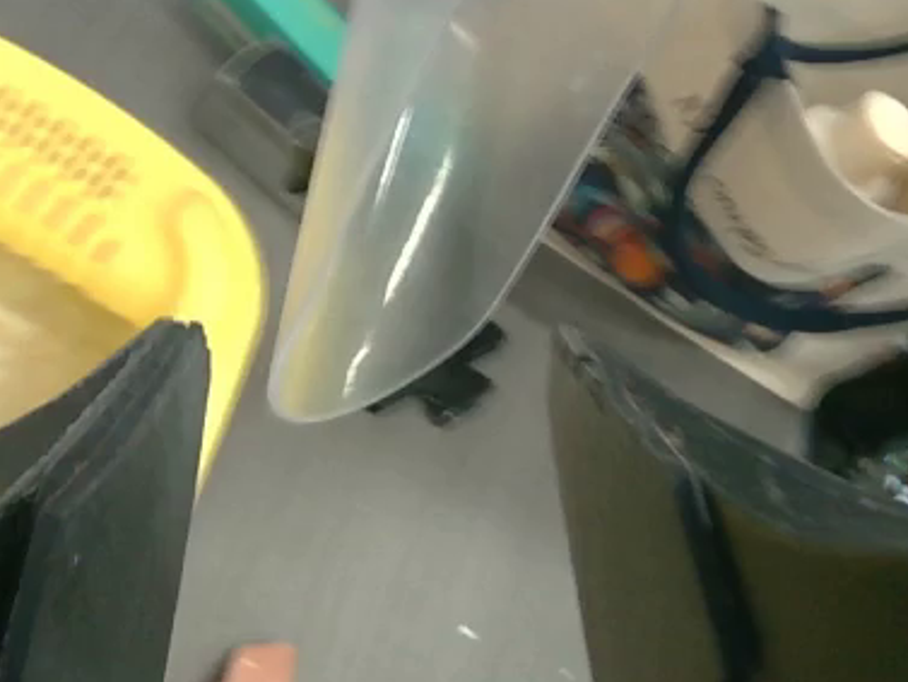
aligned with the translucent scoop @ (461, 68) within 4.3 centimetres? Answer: yes
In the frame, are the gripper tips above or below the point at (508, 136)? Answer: below
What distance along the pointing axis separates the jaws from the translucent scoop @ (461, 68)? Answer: around 49 millimetres
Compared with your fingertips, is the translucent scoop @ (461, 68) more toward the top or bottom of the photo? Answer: top
